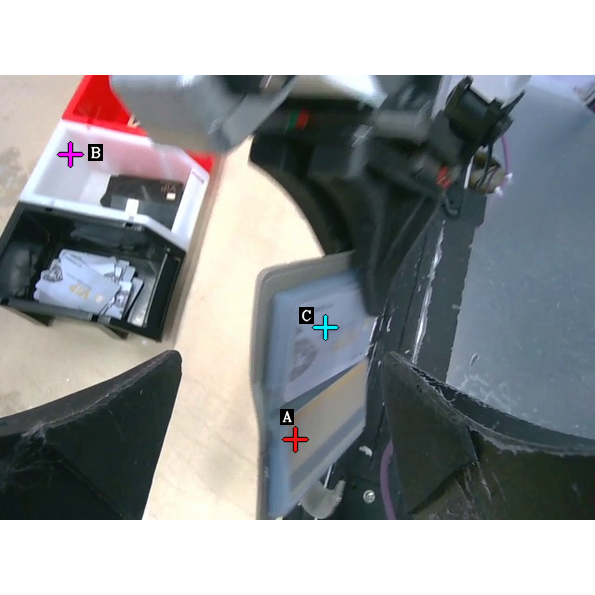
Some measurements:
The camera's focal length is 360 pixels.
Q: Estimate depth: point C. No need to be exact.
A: 190 millimetres
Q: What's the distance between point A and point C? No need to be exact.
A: 62 millimetres
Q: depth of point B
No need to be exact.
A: 453 millimetres
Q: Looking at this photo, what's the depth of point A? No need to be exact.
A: 192 millimetres
